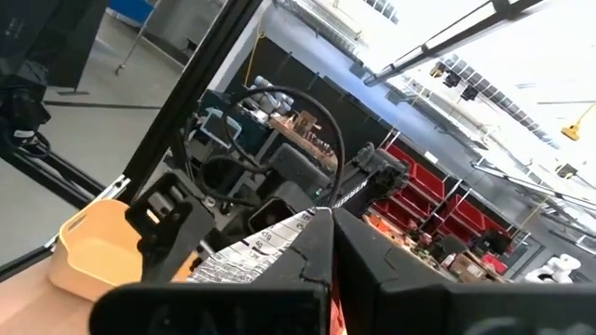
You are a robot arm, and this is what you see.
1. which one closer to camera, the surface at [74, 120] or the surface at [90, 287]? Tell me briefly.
Going with the surface at [90, 287].
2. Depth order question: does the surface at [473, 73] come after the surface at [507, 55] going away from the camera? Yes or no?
yes
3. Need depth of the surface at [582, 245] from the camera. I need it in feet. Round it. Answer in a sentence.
It's 14 ft away.
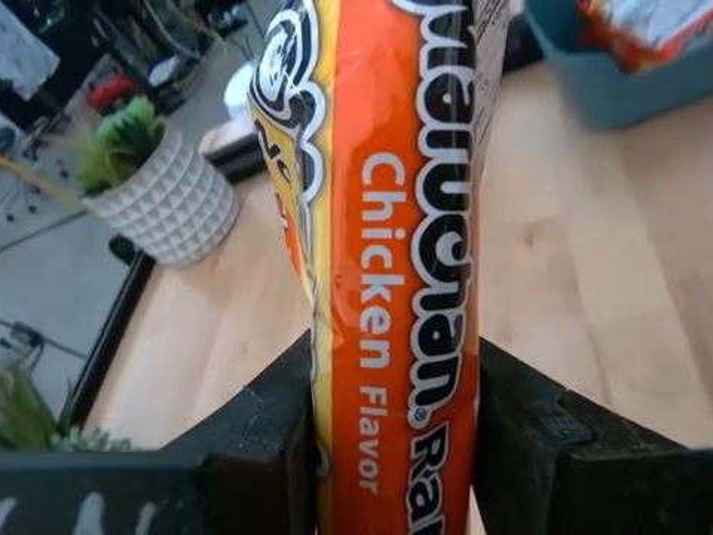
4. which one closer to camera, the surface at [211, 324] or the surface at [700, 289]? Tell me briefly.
Going with the surface at [700, 289].
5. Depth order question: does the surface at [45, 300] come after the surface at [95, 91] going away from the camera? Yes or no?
no
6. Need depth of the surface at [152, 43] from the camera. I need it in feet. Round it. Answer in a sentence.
It's 14 ft away.
